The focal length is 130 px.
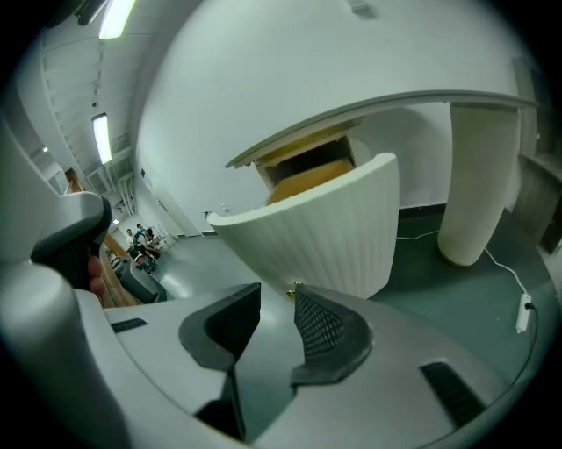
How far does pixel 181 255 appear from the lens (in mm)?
2248

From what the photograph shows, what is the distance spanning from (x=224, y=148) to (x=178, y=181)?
3.712ft

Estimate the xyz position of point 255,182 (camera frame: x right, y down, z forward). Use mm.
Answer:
(-210, -319, 1072)

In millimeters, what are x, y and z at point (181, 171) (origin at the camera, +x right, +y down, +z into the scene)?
(-1248, -621, 1371)

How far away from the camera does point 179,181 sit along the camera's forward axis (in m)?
1.54

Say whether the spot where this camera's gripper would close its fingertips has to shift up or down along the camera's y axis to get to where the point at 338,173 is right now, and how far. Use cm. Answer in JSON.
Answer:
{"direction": "up", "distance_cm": 18.2}

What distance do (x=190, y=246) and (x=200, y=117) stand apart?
92.72 inches

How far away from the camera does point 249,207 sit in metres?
1.31

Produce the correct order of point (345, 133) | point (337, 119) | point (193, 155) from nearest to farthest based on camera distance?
point (337, 119) < point (345, 133) < point (193, 155)

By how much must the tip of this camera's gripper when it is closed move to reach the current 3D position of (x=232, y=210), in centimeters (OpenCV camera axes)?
(-54.8, -17.8, 134.4)

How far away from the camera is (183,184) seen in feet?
5.04

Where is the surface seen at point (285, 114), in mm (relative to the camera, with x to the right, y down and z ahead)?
(27, -615, 642)

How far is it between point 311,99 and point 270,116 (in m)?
0.26

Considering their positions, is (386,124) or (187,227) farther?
(187,227)

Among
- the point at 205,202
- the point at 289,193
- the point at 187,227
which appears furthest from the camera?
the point at 187,227

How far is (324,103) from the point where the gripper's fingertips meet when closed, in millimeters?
817

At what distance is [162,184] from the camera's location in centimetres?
183.6

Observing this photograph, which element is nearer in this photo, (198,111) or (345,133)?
(345,133)

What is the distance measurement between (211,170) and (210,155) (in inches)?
6.38

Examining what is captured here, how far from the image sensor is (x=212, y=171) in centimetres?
117.9

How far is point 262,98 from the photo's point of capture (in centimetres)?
61.7

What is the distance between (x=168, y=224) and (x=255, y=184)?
3.67 metres

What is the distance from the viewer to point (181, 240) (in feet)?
10.19

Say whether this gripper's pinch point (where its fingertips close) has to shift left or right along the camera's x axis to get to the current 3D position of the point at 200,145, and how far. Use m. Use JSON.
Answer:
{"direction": "left", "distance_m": 0.735}

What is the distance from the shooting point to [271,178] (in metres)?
0.41

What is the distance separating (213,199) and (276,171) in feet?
4.30

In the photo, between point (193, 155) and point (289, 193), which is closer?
point (289, 193)
